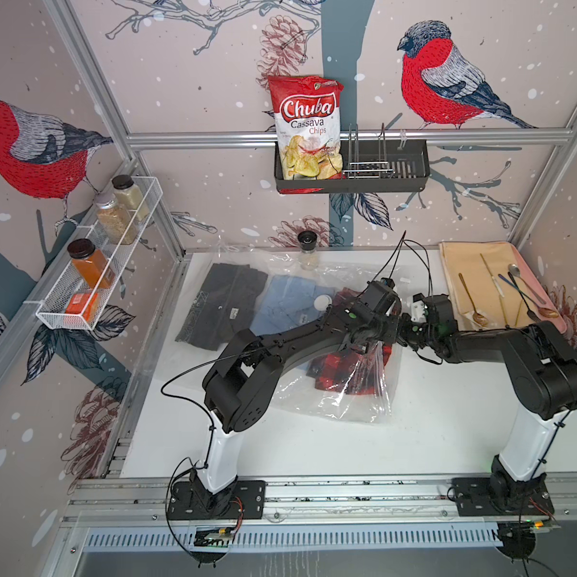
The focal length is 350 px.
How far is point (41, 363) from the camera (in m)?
0.692
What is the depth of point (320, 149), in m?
0.862
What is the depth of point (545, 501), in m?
0.737
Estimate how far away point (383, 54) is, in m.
0.840
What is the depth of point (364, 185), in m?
0.933
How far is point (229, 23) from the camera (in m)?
0.787
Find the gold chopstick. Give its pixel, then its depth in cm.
(501, 295), 109.7 cm
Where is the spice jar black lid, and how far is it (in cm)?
(128, 194), 82.0 cm
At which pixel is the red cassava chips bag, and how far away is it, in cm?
(307, 109), 83.1 cm
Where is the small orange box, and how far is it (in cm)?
(77, 304), 67.9 cm
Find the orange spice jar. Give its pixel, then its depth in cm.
(89, 261), 67.3 cm
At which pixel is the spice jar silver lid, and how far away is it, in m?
(117, 226), 0.775 m
